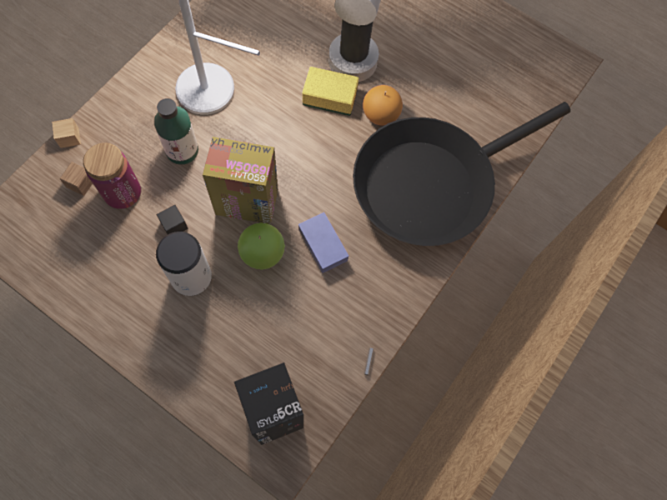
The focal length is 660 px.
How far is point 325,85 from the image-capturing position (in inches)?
45.66

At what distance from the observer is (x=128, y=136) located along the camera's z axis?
115.4cm

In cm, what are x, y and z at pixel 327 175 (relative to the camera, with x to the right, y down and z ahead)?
(-1.1, -13.0, 114.4)

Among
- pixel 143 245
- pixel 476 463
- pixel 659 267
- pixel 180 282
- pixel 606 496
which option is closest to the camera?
pixel 476 463

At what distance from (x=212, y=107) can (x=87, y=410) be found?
1081mm

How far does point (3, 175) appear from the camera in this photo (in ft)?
6.801

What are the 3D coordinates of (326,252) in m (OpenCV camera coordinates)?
(-0.012, 0.003, 1.069)

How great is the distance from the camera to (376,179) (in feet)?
3.742

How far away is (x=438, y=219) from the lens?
111.9cm

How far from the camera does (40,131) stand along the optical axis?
213.2 cm

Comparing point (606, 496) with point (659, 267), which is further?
point (659, 267)

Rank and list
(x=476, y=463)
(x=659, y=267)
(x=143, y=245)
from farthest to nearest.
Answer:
(x=659, y=267) → (x=143, y=245) → (x=476, y=463)

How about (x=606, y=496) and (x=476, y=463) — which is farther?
(x=606, y=496)

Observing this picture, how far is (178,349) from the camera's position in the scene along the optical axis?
1029 millimetres

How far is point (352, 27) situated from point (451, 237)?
38.9cm

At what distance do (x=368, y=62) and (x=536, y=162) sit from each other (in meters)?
1.156

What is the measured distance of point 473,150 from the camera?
113.5 cm

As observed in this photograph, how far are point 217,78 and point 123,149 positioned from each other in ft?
0.689

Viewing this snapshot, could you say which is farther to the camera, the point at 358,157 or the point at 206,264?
the point at 358,157

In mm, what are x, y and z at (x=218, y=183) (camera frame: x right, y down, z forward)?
(-174, -100, 988)

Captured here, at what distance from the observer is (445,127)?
1142 millimetres

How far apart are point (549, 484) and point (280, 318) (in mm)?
1162

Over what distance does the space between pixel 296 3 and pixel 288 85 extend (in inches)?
7.32
